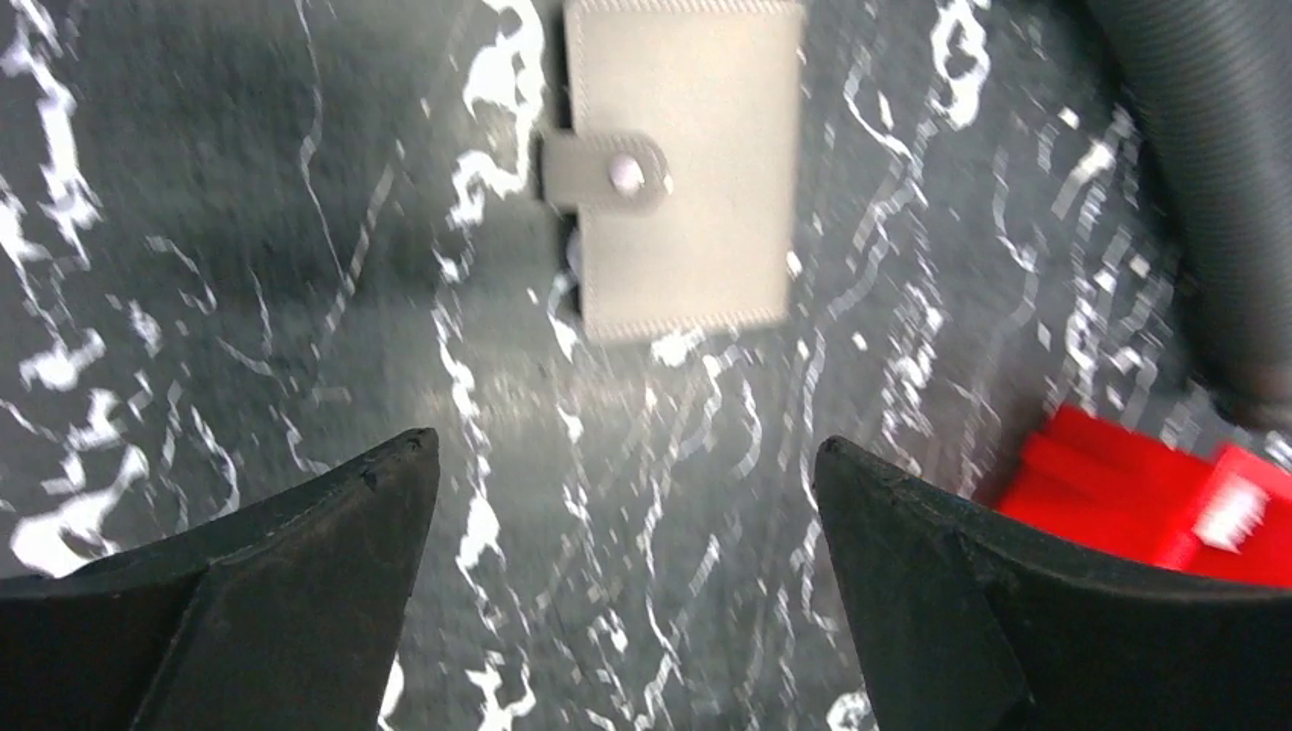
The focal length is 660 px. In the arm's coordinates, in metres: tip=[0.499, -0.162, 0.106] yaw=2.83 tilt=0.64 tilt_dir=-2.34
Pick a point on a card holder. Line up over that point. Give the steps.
Card holder: at (697, 153)
Where the gripper would land: (547, 347)
Offset right in the picture ≈ 0.046 m
Offset up in the picture ≈ 0.065 m
Picture right, in the arm's axes = (cos(yaw), sin(yaw)) = (cos(2.83), sin(2.83)) = (-0.952, 0.307)
Picture up, in the arm's axes = (-sin(yaw), cos(yaw)) = (-0.307, -0.952)
Move = offset right * picture right + offset up * picture up = 0.046 * (-0.952, 0.307) + 0.065 * (-0.307, -0.952) = (-0.064, -0.048) m
New position = tip + move = (0.499, -0.162) + (-0.064, -0.048) = (0.435, -0.210) m
Distance to move = sqrt((-0.064)^2 + (-0.048)^2) = 0.080 m
Lined up before moving (within 0.02 m)? 0.080 >= 0.02, so no
